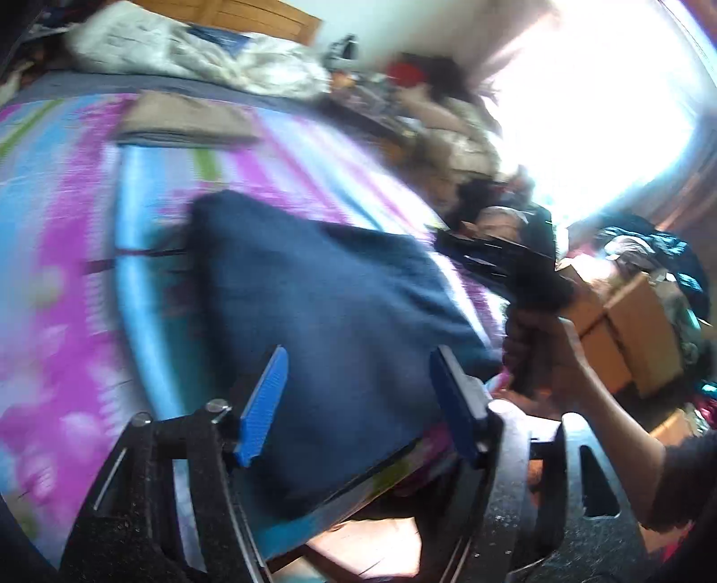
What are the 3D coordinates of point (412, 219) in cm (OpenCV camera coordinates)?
(16.4, -19.2, 75.0)

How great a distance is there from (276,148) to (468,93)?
5.231 feet

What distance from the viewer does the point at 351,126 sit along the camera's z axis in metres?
1.29

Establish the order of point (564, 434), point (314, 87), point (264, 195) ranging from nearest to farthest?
point (564, 434)
point (264, 195)
point (314, 87)

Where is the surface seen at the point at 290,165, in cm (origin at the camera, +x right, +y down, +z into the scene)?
(-15.0, -29.1, 60.3)

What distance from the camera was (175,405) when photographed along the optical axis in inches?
6.06

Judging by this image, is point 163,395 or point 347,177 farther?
point 347,177

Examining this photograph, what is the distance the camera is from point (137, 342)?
16.4 centimetres

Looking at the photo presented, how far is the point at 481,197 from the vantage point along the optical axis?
1.44m

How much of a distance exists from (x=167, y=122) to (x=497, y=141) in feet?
5.44

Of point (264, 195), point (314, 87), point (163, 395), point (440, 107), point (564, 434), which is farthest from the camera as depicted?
point (440, 107)

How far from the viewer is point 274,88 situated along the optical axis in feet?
3.24

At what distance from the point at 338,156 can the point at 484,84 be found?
58.38 inches

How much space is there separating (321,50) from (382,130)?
0.69 m

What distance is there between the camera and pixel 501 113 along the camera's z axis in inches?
55.80

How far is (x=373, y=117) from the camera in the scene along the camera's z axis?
132.1cm

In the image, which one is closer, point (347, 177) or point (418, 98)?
point (347, 177)

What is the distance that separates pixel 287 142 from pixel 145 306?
2.206 ft

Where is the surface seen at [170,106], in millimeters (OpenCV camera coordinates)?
(-446, -442, 458)

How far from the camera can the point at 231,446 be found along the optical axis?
63 millimetres

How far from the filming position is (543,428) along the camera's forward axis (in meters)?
0.06

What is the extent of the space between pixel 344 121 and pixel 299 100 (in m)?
0.27
